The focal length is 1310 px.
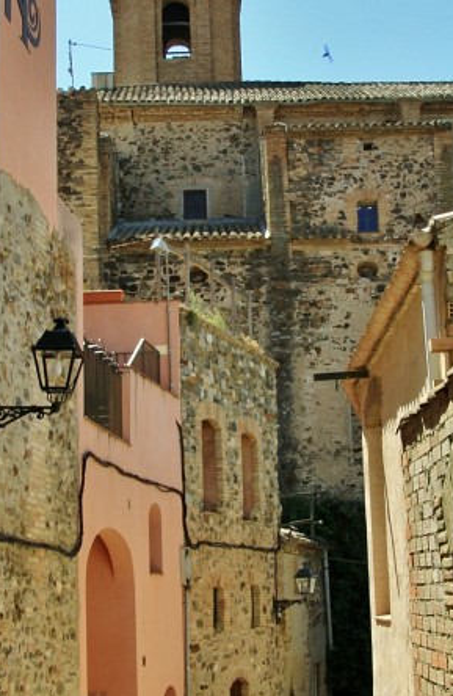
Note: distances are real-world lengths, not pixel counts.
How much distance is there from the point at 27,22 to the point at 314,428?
18478 millimetres

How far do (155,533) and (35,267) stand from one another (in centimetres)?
619

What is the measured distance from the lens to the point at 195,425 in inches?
701

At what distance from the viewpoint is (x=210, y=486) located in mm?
18502

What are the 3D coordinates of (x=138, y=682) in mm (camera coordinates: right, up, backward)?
(-966, -3694, -14453)

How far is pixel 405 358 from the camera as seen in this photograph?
1092cm

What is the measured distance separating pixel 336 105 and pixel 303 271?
14.3 ft

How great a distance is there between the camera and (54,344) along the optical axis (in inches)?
338

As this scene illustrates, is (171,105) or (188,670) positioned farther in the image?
(171,105)

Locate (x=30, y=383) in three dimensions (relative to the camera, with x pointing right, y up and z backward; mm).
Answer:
(-1525, -276, -10278)

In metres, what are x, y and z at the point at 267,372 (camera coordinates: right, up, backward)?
(0.66, -0.39, -20.91)

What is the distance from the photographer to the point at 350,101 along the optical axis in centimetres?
3093

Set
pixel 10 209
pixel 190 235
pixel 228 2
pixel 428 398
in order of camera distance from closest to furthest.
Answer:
pixel 428 398 < pixel 10 209 < pixel 190 235 < pixel 228 2

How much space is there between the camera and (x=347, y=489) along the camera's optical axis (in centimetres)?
2827

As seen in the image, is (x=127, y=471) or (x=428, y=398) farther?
(x=127, y=471)

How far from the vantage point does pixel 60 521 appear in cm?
1093

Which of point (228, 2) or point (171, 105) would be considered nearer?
point (171, 105)

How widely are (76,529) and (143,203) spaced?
2068cm

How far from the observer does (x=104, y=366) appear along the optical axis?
1400cm

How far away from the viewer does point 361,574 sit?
26312 mm

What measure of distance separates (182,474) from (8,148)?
26.1 ft

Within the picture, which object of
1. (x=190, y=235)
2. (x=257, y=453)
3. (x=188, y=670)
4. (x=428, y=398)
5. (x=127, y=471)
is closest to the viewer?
(x=428, y=398)

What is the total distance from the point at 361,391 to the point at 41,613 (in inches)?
198
